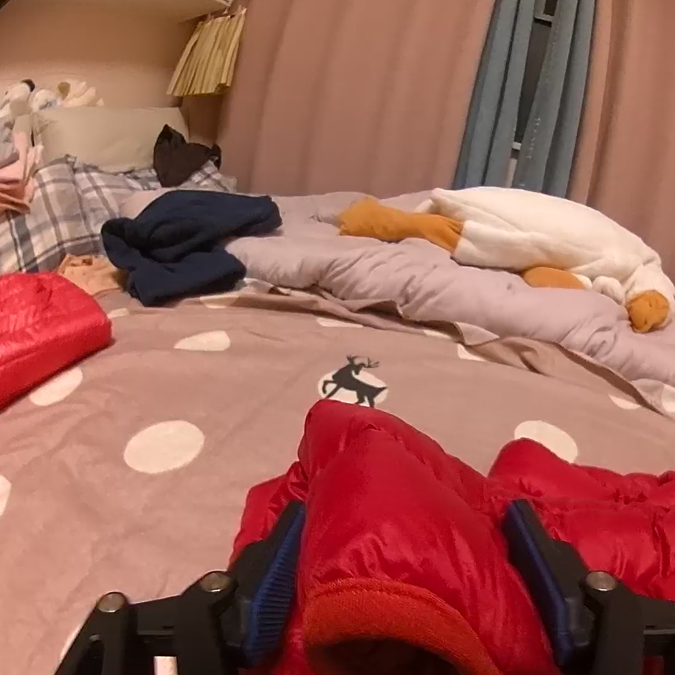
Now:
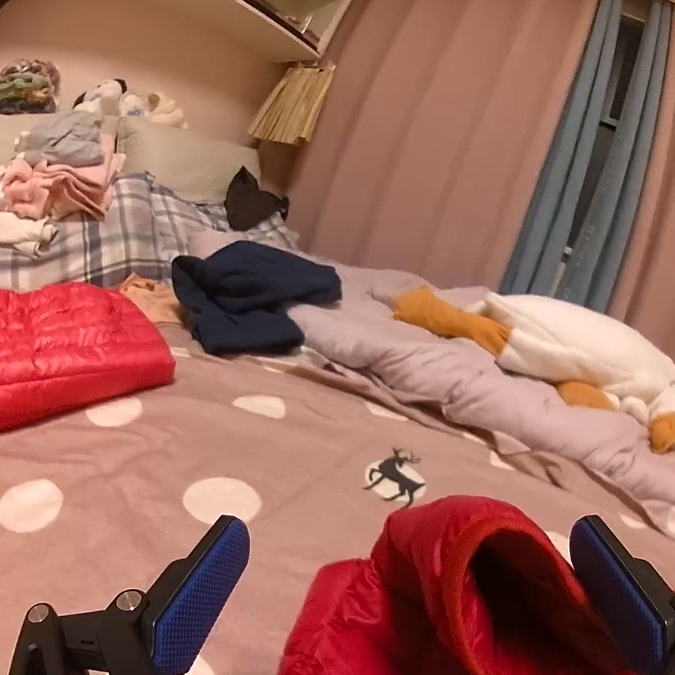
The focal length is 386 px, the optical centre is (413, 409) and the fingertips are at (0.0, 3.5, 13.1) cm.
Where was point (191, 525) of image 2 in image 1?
[132, 480]
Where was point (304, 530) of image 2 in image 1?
[252, 459]
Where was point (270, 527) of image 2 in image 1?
[216, 463]
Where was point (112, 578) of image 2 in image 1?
[61, 559]
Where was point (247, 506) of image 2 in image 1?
[190, 446]
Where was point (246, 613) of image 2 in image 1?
[178, 564]
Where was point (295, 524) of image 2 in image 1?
[243, 454]
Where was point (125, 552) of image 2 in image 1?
[71, 526]
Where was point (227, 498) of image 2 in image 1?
[169, 442]
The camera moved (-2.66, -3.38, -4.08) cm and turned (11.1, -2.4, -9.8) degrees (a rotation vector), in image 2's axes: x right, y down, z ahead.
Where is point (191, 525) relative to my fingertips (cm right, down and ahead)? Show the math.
In image 1: (132, 480)
Lens distortion: too large to triangulate
Depth ~ 26.3 cm
Right of the camera ~ -17.9 cm
Down from the camera ~ 9.3 cm
From the fingertips = (right, down, depth) - fingertips = (-17.9, 9.3, 26.3) - (0.0, 3.5, 13.1) = (-17.9, 5.8, 13.2) cm
Is that point where the fingertips would close? no
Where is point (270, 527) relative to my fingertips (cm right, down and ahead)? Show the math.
In image 1: (216, 463)
Lens distortion: too large to triangulate
Depth ~ 29.7 cm
Right of the camera ~ -11.9 cm
Down from the camera ~ 9.9 cm
From the fingertips = (right, down, depth) - fingertips = (-11.9, 9.9, 29.7) - (0.0, 3.5, 13.1) = (-11.9, 6.4, 16.6) cm
Is that point where the fingertips would close? no
